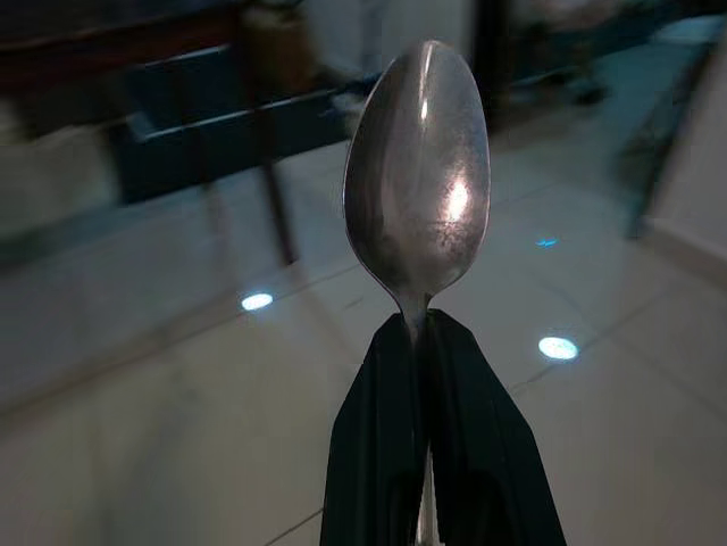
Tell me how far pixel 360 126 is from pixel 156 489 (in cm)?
90.1

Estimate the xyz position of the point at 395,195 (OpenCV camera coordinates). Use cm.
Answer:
(0.8, -1.8, 11.4)

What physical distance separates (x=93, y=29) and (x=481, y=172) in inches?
38.82

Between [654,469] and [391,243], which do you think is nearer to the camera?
[391,243]

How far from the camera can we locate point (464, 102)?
0.121 meters

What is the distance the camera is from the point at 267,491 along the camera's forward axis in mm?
812

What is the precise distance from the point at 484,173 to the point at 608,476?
90.8cm

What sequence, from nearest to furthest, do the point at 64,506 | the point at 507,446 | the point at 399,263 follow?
the point at 507,446, the point at 399,263, the point at 64,506

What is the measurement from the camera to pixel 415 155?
4.55 inches

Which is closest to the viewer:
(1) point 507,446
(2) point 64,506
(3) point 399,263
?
(1) point 507,446

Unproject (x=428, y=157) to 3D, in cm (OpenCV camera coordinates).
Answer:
(1.6, -2.8, 11.6)

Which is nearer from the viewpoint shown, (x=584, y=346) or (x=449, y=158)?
(x=449, y=158)

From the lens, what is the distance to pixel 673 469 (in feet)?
2.737

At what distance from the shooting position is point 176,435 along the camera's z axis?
2.897 ft

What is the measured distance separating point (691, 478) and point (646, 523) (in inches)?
5.05

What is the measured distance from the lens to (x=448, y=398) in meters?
0.075

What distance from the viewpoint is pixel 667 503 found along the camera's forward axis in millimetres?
797

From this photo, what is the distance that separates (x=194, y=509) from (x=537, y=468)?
2.924ft

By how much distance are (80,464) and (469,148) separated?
3.268 feet

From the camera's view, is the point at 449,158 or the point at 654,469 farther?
the point at 654,469

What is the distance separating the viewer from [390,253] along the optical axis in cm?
11.3

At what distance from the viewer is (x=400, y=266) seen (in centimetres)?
11.2

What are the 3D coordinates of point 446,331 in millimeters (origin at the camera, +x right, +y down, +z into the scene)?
(16, 12, 89)
